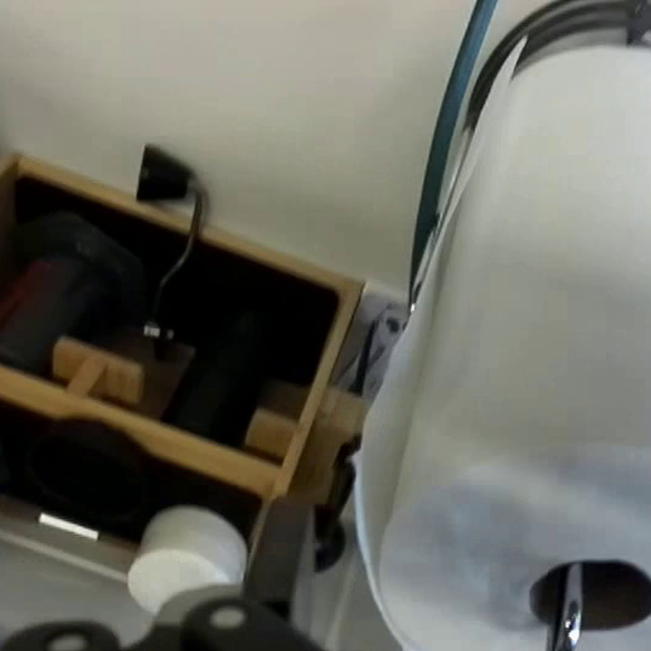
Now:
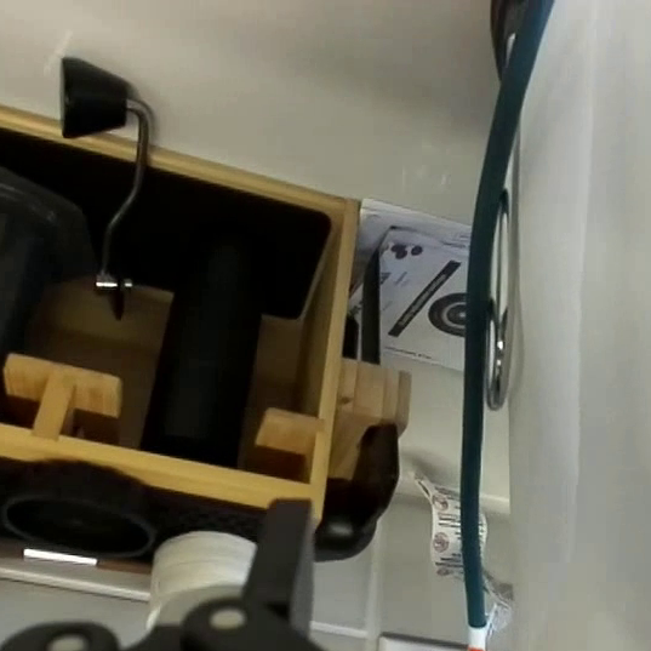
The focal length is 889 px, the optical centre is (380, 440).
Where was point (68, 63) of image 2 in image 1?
[149, 148]
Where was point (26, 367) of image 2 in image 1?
[71, 346]
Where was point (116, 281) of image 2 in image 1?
[161, 331]
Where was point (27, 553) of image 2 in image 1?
[41, 518]
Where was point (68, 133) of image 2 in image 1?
[139, 199]
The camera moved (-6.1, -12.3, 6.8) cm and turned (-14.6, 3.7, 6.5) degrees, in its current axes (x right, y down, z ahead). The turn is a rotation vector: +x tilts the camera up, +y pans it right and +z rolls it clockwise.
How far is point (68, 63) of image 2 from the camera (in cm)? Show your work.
Match in image 1: (149, 148)
Lens distortion: small
Corrected for the turn = (149, 148) rotated by (14.6, -3.7, -6.5) degrees = (2, -104)
Shift in y = -104 − 63 = -167 px
Pixels from centre = -104 − 440 = -544 px
Depth = (focal length × move down − pixels from centre × move ahead) ÷ shift = (889 × (-12.3) − (-544) × 6.8) ÷ (-167) = (-10934.7 − (-3699.2)) ÷ (-167) = -7235.5 ÷ (-167) = 43.3 cm
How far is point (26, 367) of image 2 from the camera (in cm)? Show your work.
Match in image 1: (71, 346)
Lens distortion: small
Corrected for the turn = (71, 346) rotated by (14.6, -3.7, -6.5) degrees = (-38, 143)
Shift in y = 143 − 367 = -224 px
Pixels from centre = 143 − 440 = -297 px
Depth = (focal length × move down − pixels from centre × move ahead) ÷ shift = (889 × (-12.3) − (-297) × 6.8) ÷ (-224) = (-10934.7 − (-2019.6)) ÷ (-224) = -8915.1 ÷ (-224) = 39.8 cm
